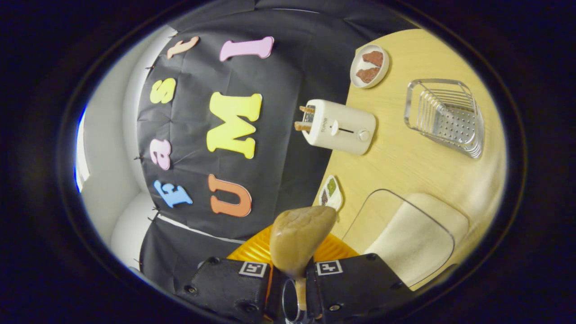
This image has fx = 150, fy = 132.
Work out how far the white toaster at [339, 128] is from the camera's viewpoint. A rough figure will do.
Answer:
approximately 321 mm
Where along the depth axis is pixel [245, 179], counting from the camera? A rough figure will do.
Answer:
approximately 807 mm
The spoon at [299, 241] is how far from the camera? A rough figure will do.
Answer:
approximately 68 mm
So how far away from us is pixel [180, 191] in this picture? A rough figure will do.
Answer:
approximately 866 mm
How far away does pixel [355, 261] sit from the point where this was shot? A rough figure will do.
Answer:
approximately 59 mm
